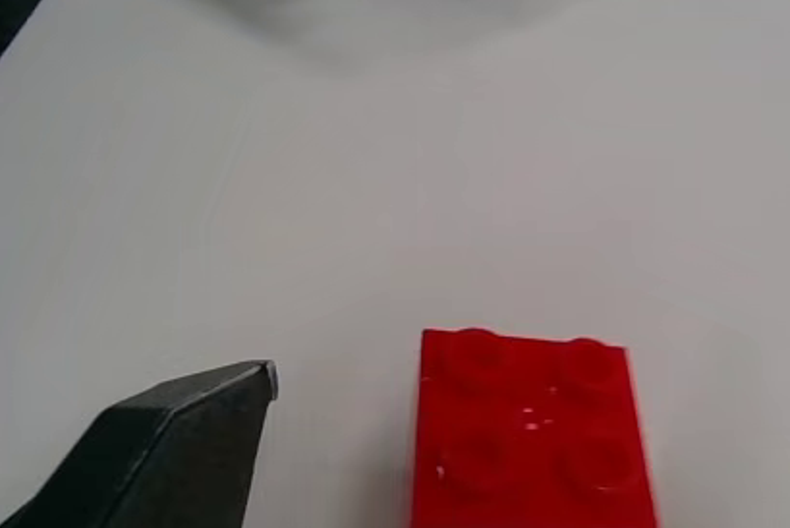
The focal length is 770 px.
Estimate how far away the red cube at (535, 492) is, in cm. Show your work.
Actual span ≈ 3.1 cm
Edge pixels: (413, 482), (652, 503)
Span in pixels = √((652 - 413)² + (503 - 482)²) = 240 px
Distance from the camera = focal length × actual span / span in pixels = 770 × 3.1 / 240 = 9.9 cm
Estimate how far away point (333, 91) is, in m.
0.217
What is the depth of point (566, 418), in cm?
10.8
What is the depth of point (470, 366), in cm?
11.0
